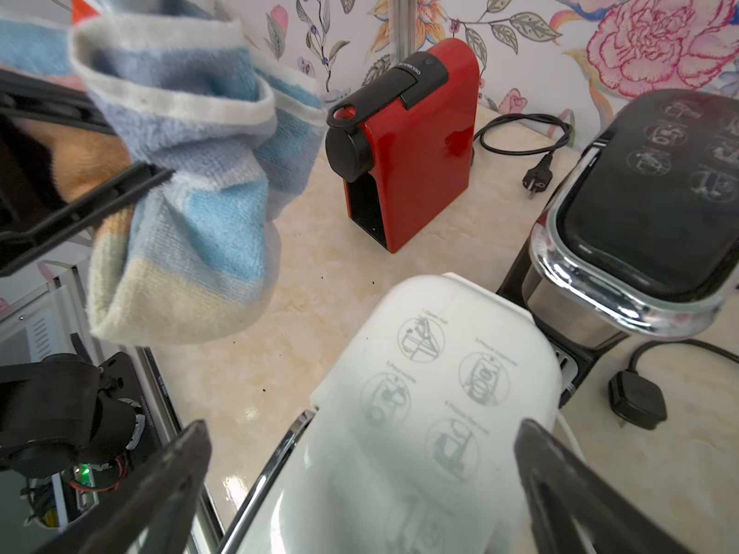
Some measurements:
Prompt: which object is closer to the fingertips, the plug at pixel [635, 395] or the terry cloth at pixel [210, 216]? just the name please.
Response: the terry cloth

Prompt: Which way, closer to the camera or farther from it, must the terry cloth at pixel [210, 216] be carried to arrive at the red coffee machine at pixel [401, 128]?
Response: farther

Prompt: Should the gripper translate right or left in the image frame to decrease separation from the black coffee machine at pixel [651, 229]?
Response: right

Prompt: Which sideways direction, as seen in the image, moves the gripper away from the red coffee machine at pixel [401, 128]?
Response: left

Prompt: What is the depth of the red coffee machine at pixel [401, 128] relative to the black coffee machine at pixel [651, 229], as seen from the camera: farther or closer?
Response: farther

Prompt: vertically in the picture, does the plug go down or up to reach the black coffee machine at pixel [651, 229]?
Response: up

